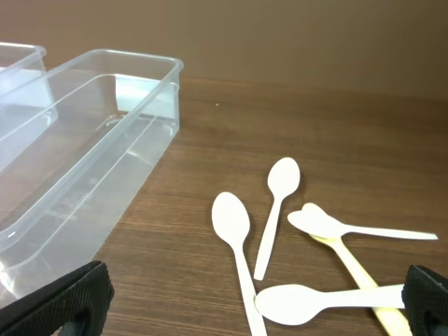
* **TCP correction for the spoons located at (255, 313):** Left by 0.1 inches; down by 5.4 inches
* **TCP approach offset of the spoons located at (255, 313):** 3.9 inches
